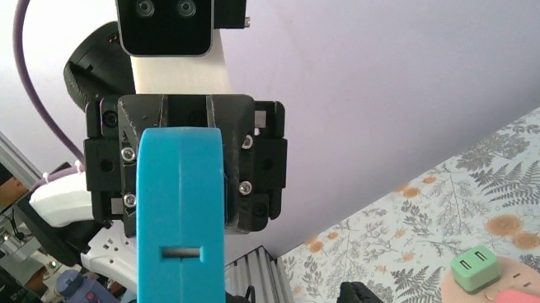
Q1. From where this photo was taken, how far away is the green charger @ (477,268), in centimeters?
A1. Somewhere near 37.5 centimeters.

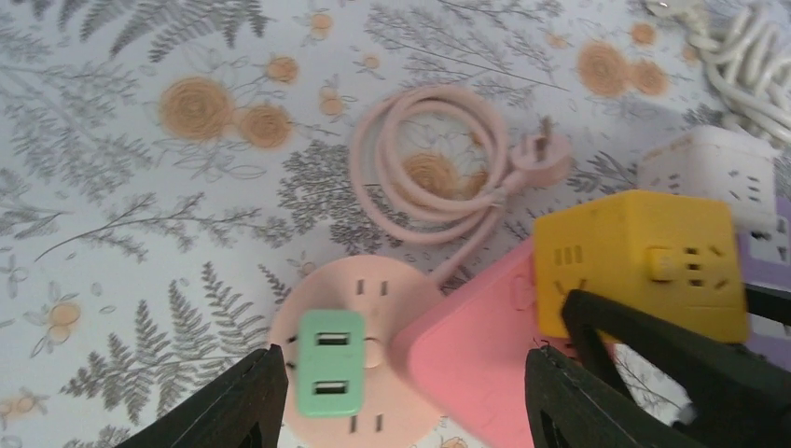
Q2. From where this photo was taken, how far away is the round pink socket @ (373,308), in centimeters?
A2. Somewhere near 20.5 centimeters.

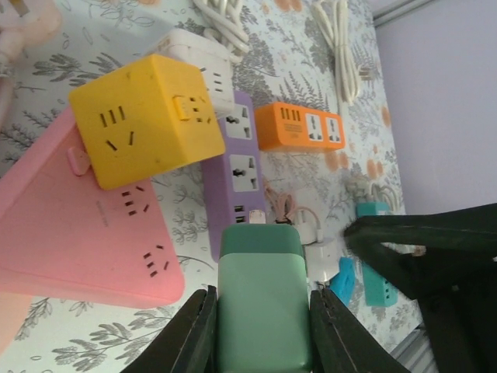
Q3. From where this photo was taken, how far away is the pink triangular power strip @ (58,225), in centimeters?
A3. Somewhere near 16.6 centimeters.

